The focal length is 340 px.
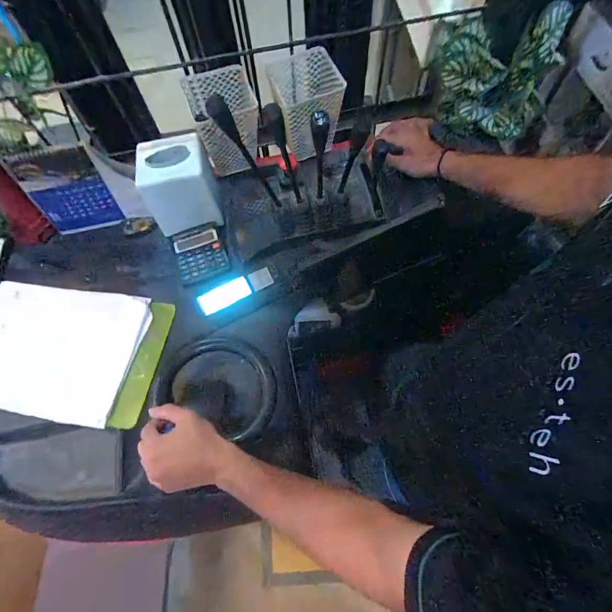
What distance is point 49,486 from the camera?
54.8cm

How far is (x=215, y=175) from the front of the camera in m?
0.72

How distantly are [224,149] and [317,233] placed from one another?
9.63 inches

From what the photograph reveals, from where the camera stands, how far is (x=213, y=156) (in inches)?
26.35

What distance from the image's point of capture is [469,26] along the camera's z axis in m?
0.63

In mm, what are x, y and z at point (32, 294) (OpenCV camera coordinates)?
(-529, -23, 648)

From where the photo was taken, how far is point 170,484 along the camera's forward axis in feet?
1.42

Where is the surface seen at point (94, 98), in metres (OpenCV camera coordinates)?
(-0.483, -0.473, 0.765)

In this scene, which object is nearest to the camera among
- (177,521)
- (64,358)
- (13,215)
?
(177,521)

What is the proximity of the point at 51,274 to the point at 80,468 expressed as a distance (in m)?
0.38

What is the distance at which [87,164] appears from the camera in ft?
2.06

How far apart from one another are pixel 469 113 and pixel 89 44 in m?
0.89

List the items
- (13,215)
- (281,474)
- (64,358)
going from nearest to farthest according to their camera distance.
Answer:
(281,474) < (64,358) < (13,215)

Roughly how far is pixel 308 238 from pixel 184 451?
1.384ft

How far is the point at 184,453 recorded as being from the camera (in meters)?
0.45

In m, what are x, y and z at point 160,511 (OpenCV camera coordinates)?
(-0.230, 0.325, 0.530)

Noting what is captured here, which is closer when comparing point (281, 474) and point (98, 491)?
point (281, 474)

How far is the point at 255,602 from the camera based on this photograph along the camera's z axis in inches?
73.42

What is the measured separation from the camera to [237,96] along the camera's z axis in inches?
25.20

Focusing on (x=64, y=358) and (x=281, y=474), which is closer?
(x=281, y=474)

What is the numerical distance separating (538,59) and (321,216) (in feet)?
1.48

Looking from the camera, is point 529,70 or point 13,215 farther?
point 13,215

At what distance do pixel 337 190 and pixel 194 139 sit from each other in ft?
0.94
